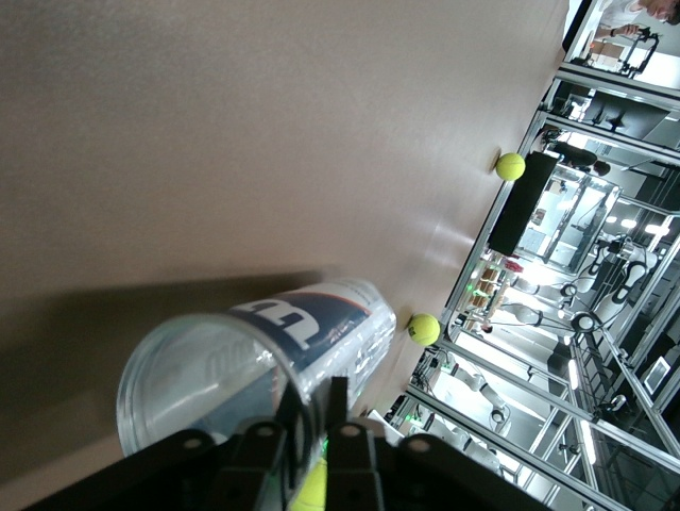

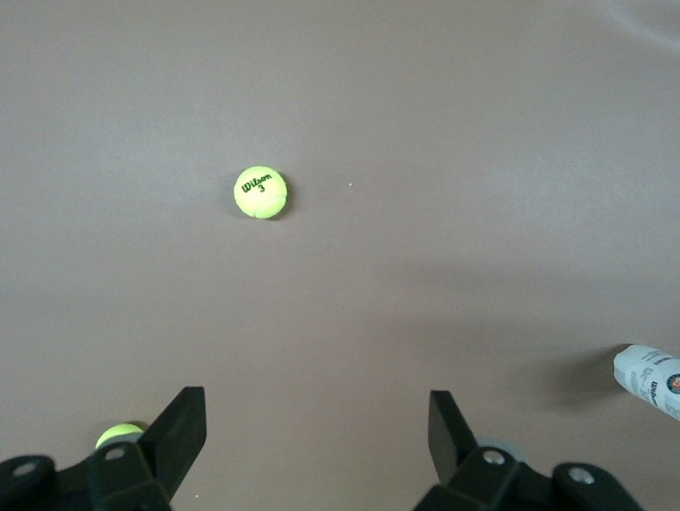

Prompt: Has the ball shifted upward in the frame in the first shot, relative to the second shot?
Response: no

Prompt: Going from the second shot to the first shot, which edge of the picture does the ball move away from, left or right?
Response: left

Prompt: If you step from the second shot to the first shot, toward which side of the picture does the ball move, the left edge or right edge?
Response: right edge

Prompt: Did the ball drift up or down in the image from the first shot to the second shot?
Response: up

